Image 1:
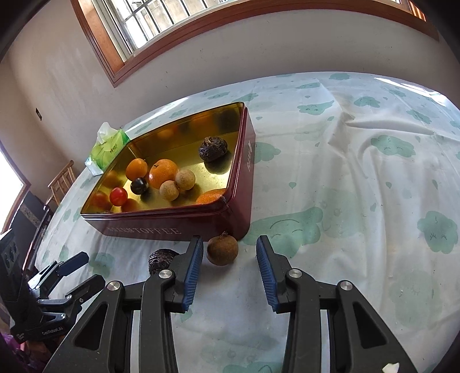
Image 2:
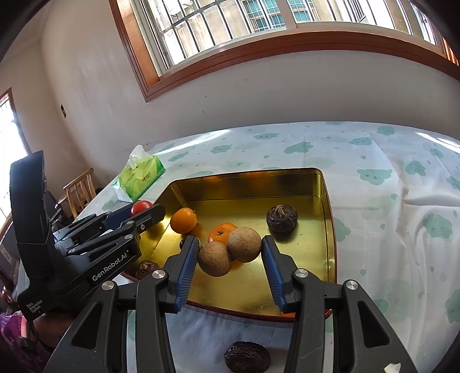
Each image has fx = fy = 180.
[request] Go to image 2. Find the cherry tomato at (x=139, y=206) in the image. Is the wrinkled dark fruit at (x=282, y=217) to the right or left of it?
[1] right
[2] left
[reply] [1] right
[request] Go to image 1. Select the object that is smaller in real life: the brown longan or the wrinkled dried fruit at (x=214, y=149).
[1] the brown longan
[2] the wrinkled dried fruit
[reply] [1] the brown longan
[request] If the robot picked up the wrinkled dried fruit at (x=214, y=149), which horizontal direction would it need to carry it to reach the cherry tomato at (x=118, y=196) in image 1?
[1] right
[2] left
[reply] [2] left
